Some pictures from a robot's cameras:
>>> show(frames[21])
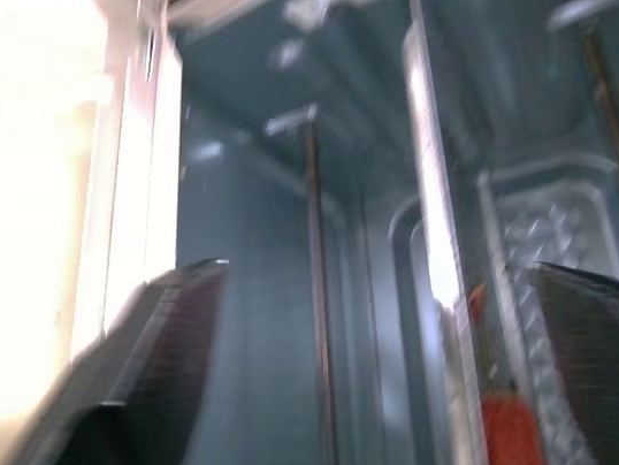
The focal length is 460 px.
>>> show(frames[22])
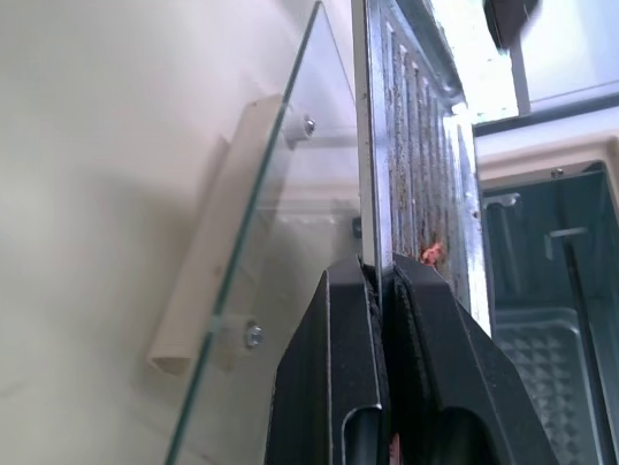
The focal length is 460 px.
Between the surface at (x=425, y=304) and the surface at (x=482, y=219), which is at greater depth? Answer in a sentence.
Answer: In terms of distance to the camera, between the surface at (x=425, y=304) and the surface at (x=482, y=219) the larger belongs to the surface at (x=482, y=219).
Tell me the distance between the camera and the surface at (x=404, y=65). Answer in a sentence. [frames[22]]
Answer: Seen from the camera, the surface at (x=404, y=65) lies at a depth of 16.4 cm.
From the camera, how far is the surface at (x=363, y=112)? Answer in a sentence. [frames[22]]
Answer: The picture puts the surface at (x=363, y=112) at a depth of 8.9 cm.
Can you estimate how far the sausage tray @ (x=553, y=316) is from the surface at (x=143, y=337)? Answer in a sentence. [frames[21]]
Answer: The distance separating the surface at (x=143, y=337) and the sausage tray @ (x=553, y=316) is roughly 7.7 cm.
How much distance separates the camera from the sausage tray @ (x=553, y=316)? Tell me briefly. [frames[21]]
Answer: The camera depth at the sausage tray @ (x=553, y=316) is 9.0 cm.
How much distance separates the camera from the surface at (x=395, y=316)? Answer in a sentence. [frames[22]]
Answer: The surface at (x=395, y=316) has a depth from the camera of 7.5 cm.
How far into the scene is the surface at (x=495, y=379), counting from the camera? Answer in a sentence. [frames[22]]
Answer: Looking through the camera, the surface at (x=495, y=379) is about 6.1 cm away.
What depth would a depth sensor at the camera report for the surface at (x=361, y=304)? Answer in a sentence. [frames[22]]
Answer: The z-distance from the camera to the surface at (x=361, y=304) is 7.2 cm.
